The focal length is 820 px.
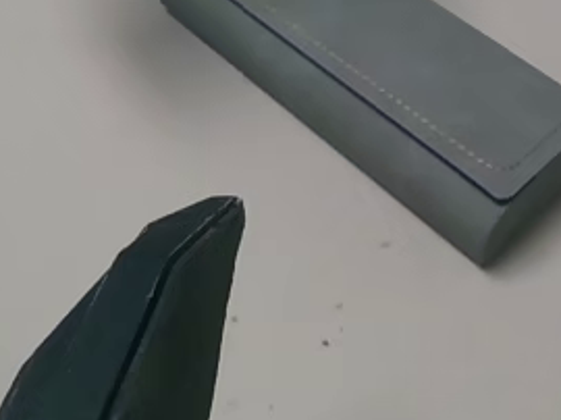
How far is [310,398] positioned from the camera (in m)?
0.204

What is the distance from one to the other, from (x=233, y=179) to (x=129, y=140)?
0.117 feet

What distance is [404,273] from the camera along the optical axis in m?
0.225

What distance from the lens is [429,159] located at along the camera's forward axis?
22.5 centimetres

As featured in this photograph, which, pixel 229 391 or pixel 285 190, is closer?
pixel 229 391

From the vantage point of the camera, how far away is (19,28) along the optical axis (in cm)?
28.7

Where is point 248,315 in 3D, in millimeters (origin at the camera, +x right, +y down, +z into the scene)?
(-8, 27, 218)

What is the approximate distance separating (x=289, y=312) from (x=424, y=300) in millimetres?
36

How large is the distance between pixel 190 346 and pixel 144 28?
0.203 m

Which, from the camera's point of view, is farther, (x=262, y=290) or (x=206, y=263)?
(x=262, y=290)

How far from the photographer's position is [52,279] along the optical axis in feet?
0.740

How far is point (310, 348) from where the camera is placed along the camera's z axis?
0.695 ft

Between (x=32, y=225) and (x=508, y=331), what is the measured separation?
0.438 feet

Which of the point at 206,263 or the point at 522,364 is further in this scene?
the point at 522,364

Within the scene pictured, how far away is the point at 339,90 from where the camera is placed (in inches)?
9.59

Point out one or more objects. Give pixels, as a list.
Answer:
- grey glasses case (381,73)

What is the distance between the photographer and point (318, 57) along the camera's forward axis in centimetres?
24.7

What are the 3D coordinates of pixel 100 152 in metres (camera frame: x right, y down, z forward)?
(-0.053, -0.018, 0.252)
